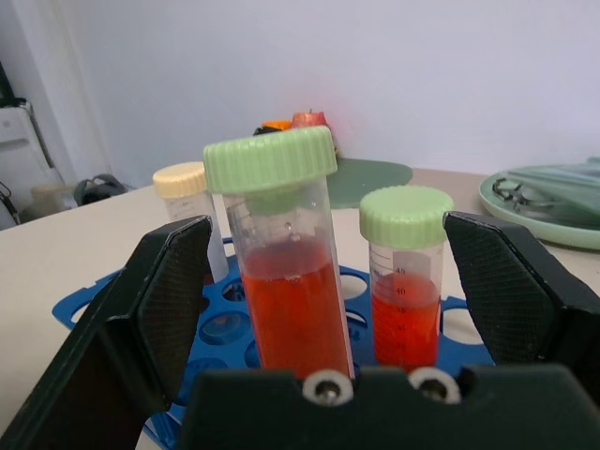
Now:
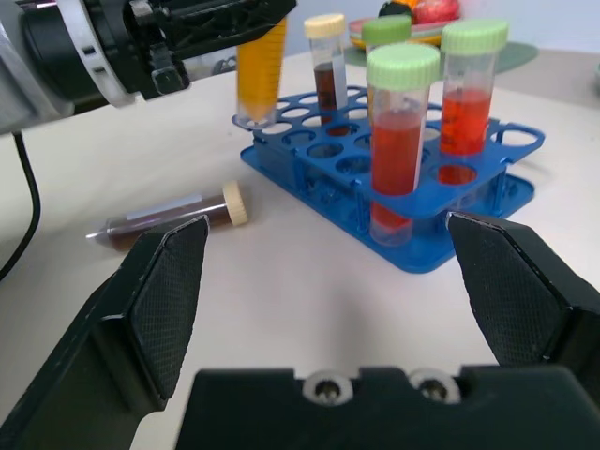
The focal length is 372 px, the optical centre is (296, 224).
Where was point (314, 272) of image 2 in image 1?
out of view
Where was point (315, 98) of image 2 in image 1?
hidden
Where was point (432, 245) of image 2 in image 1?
out of view
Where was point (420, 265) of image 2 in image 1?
out of view
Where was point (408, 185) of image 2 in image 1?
out of view
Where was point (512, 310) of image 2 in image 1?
on the gripper
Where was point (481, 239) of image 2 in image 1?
on the gripper
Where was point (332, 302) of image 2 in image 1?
out of view
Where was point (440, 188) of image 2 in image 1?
out of view
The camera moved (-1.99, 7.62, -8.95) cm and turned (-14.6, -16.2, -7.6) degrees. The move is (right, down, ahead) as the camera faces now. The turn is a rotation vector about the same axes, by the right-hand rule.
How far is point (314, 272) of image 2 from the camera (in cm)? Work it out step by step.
Match in image 1: out of view, so can't triangulate
Estimated depth ≈ 22.7 cm
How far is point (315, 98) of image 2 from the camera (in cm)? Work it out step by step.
Match in image 1: hidden, so can't triangulate
Estimated depth ≈ 37.0 cm
